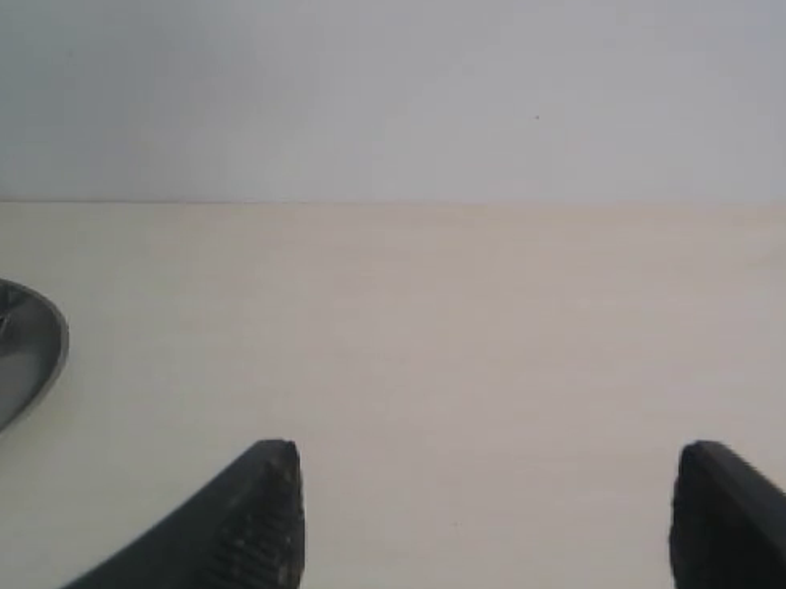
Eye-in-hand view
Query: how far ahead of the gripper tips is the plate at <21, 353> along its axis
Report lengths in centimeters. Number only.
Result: 31.5
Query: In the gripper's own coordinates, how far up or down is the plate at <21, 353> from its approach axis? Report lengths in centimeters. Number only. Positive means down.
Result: 13.0
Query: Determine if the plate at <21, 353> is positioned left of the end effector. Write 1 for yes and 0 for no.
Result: 1
